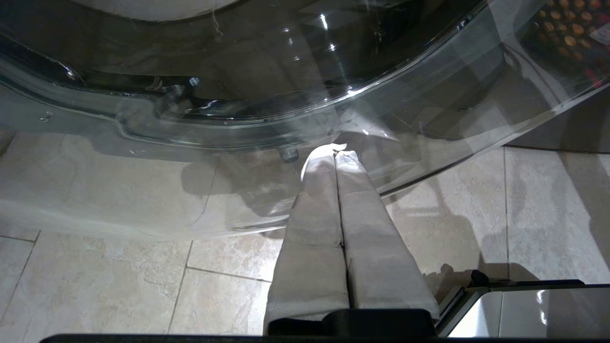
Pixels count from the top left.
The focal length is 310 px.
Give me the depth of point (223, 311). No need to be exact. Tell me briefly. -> 65 cm, roughly.
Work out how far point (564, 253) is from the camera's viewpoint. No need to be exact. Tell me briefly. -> Estimated at 67 cm.
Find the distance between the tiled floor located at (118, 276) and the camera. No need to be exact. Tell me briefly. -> Maybe 67 cm.
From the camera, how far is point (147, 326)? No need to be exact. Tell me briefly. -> Close to 64 cm.
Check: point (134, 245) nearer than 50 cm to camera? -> No.
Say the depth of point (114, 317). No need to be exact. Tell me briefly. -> Close to 65 cm.
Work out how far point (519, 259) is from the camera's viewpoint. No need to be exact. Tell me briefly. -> 67 cm.
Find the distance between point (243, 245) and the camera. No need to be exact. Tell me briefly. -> Approximately 69 cm.
